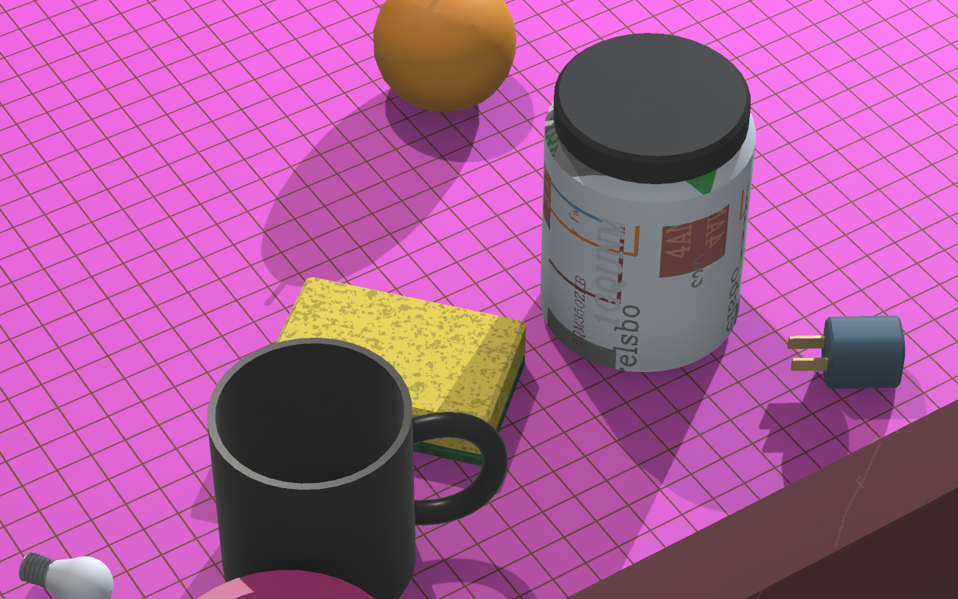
Give me the direct distance from the bulb at (68, 576) to the jar at (646, 201). Use inches.
=> 10.5
Where along the depth axis is the mug at (324, 437), counting from the camera? Use inches.
=> 41.6
Judging from the image, how far is the surface at (459, 205) from the mug at (324, 437)? Use inches.
=> 7.0
Let me know the depth of the bulb at (68, 576). Use inches.
=> 40.2
Looking at this photo, what's the depth of the charger at (855, 352)? Use inches.
=> 43.2
